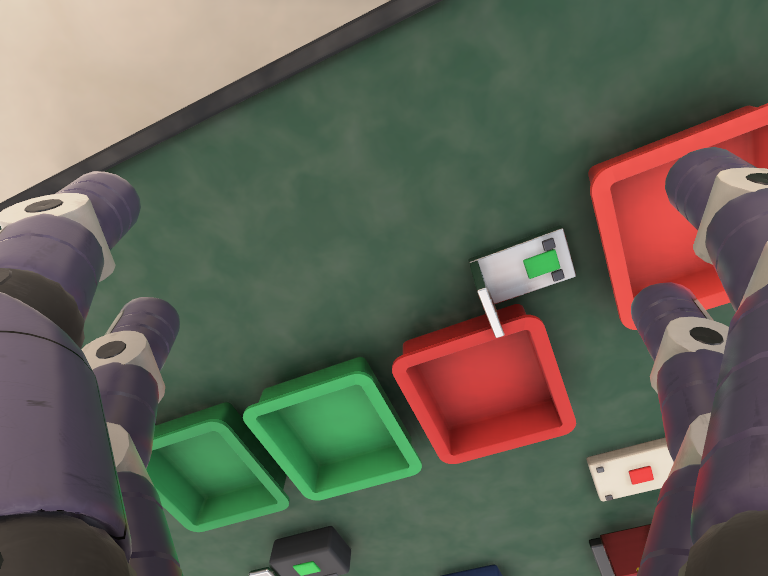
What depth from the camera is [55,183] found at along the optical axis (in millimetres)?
378

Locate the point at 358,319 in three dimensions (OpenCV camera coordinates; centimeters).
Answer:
(-2.4, 3.0, 44.8)

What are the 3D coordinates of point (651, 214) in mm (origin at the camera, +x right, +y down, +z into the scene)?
(219, -60, 384)

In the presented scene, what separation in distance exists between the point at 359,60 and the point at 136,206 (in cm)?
21.4

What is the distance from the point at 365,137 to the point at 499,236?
14.0 centimetres

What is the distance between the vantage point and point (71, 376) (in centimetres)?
8.6

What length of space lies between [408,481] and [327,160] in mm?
391

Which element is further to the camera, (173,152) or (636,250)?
(636,250)

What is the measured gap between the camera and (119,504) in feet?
0.231

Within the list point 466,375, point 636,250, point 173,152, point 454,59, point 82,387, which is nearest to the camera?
point 82,387

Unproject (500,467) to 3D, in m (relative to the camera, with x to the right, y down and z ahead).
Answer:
(0.136, 0.209, 0.547)

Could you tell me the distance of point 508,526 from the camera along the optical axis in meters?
0.602

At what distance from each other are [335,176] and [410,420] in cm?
27.9

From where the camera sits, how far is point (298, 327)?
45.5 cm

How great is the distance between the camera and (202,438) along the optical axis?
53.2 centimetres

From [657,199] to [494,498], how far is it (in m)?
0.393

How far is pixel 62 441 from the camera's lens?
7.0cm

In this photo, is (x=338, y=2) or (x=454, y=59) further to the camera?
(x=338, y=2)

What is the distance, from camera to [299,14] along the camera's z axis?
1000 mm

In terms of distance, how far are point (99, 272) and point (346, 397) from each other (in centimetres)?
37.2

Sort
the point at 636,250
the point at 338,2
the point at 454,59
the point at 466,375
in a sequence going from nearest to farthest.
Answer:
the point at 454,59, the point at 636,250, the point at 466,375, the point at 338,2

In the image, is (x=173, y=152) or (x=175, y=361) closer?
(x=173, y=152)

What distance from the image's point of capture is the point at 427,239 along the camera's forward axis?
0.404 m
